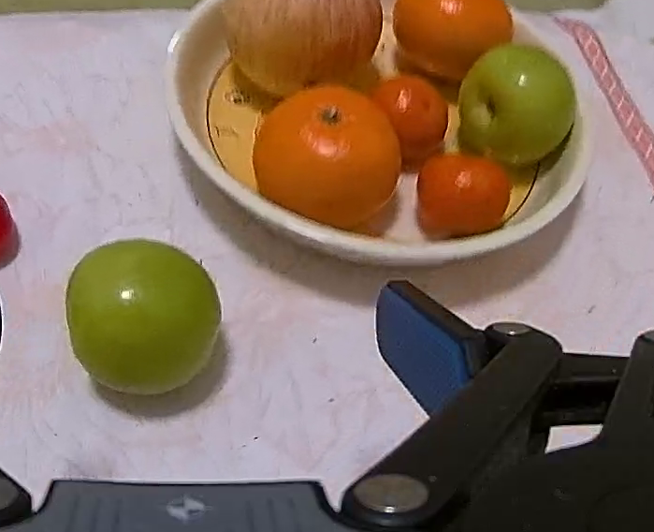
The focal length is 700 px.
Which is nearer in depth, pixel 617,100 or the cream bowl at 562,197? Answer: The cream bowl at 562,197.
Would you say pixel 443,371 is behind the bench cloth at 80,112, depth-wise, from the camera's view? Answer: No.
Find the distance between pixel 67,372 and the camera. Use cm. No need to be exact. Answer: 24 cm.
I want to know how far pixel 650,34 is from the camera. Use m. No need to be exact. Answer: 0.65 m.
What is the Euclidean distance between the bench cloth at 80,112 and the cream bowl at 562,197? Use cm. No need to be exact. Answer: 22 cm.
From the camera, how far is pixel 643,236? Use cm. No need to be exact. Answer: 31 cm.
